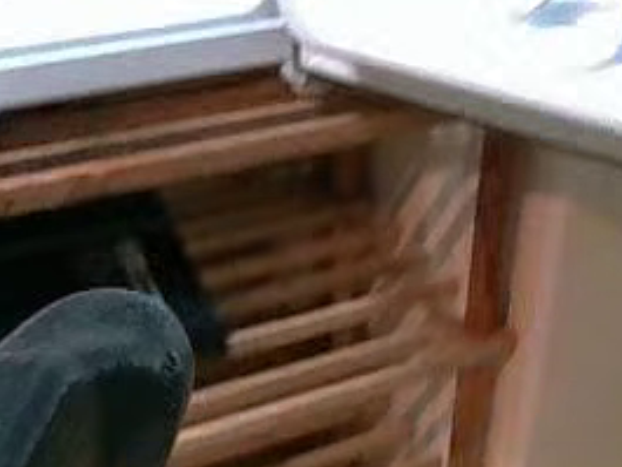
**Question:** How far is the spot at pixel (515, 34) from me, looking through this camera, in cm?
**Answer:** 35.8cm

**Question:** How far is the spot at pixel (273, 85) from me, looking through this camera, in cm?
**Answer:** 54.5cm

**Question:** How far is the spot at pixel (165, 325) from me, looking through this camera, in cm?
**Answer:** 9.5cm

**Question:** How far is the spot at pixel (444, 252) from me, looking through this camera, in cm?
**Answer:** 68.4cm

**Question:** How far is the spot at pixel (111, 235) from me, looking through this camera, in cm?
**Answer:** 71.5cm

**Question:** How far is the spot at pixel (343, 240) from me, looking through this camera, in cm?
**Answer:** 77.3cm

